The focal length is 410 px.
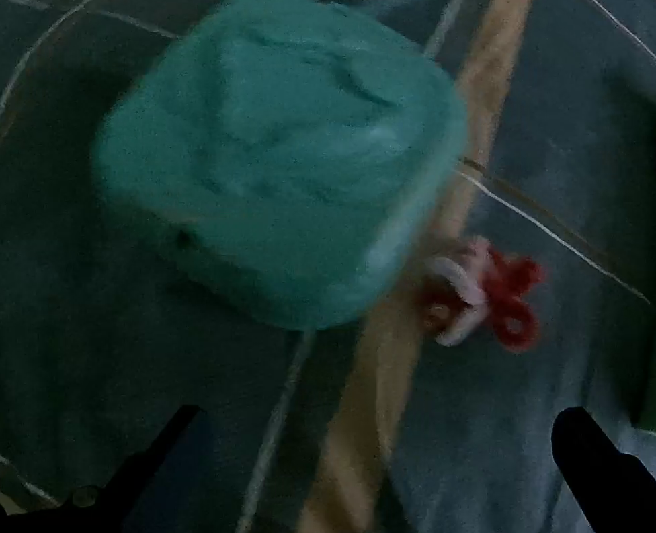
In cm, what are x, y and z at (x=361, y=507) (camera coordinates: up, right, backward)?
(-9.1, 1.1, -13.7)

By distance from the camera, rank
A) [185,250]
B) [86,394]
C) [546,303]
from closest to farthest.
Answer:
1. [185,250]
2. [86,394]
3. [546,303]

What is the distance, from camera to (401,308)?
0.513ft

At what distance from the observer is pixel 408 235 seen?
0.09 m

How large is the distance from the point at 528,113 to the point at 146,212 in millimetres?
188

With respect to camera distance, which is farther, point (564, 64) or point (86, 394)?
point (564, 64)

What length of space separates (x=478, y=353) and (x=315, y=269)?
0.340 ft

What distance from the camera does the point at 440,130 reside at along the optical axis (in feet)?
0.30

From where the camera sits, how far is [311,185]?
0.271 ft

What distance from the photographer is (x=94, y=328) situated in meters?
0.14

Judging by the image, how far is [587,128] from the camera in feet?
0.62

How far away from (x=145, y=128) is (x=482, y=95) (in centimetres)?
16.4

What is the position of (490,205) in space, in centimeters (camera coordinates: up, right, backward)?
(2.8, 7.1, -17.1)

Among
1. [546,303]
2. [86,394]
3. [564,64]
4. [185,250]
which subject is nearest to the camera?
[185,250]

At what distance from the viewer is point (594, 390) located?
15.7cm

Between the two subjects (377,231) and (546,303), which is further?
(546,303)

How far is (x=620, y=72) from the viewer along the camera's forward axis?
0.673ft

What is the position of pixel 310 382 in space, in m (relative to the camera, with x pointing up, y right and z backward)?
(-0.042, -0.007, -0.147)

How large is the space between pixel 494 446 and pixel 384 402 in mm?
52

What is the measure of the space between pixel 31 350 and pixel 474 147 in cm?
21.2

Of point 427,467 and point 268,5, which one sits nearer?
point 268,5

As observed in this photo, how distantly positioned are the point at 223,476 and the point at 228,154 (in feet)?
0.38

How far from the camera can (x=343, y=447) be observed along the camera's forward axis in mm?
142
